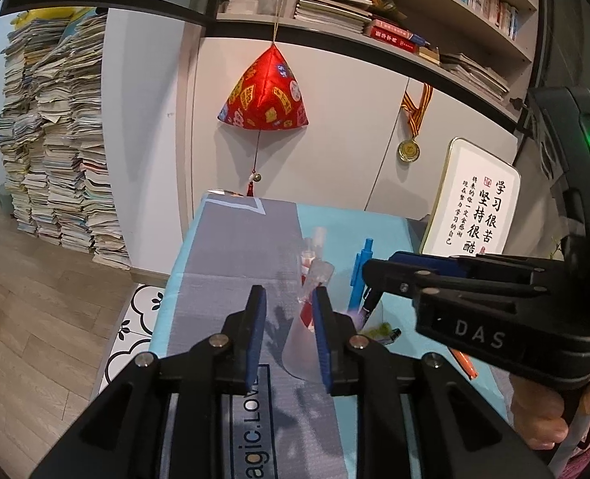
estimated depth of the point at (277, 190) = 26.9 inches
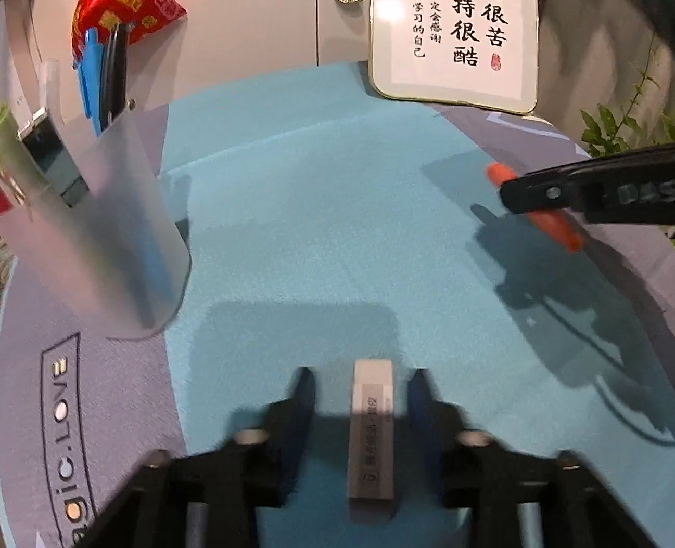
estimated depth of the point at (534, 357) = 4.9 inches
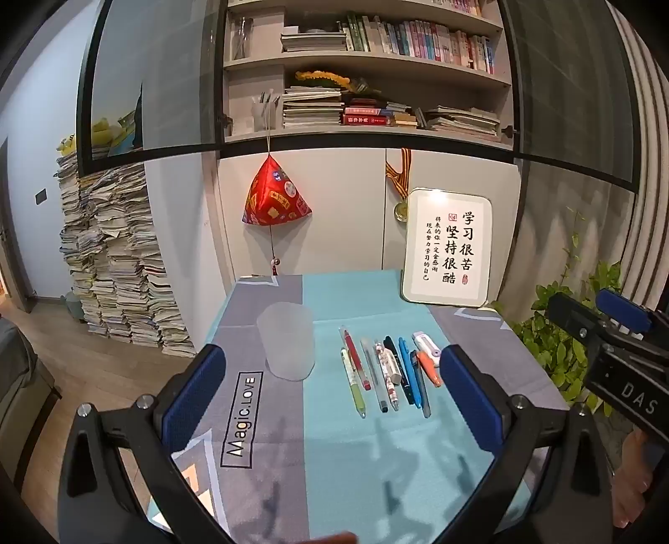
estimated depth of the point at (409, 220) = 20.2 inches
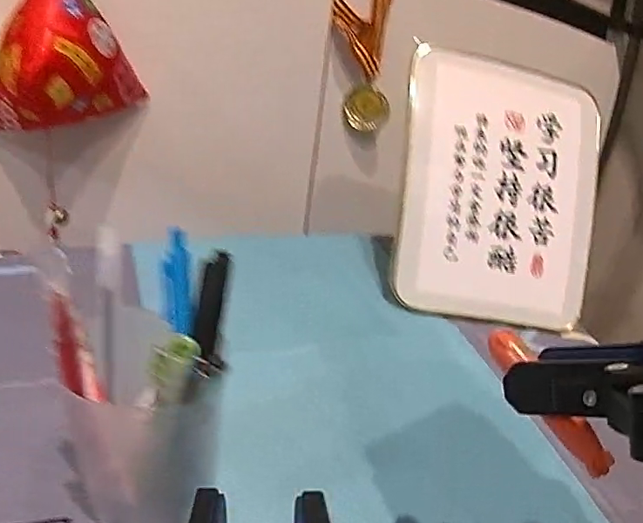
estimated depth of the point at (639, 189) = 34.9 inches
